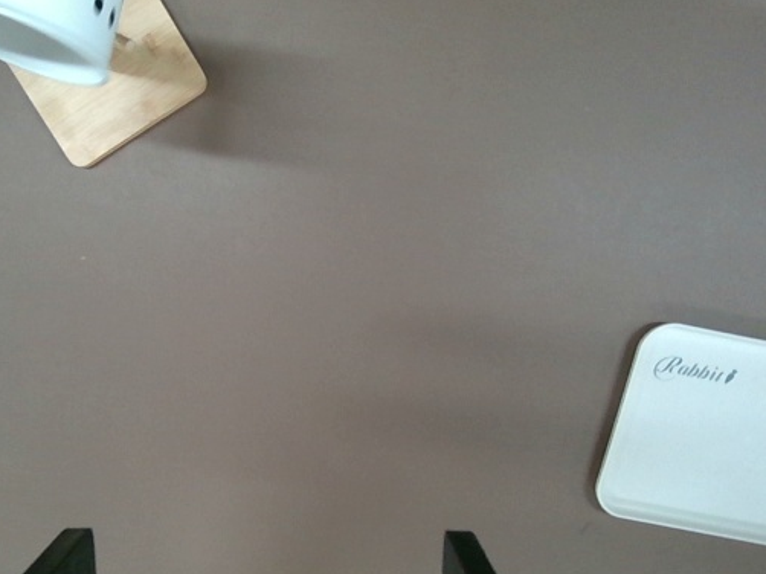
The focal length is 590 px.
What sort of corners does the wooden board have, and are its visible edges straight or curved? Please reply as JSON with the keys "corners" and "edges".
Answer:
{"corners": "rounded", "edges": "straight"}
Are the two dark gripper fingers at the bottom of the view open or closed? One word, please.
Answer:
Open
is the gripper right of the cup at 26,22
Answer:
yes
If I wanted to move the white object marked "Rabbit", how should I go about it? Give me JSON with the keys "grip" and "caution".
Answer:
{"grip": "Bring more of it into view first, then take hold of it by its edges", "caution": "Keep it level and avoid scraping the printed lettering"}
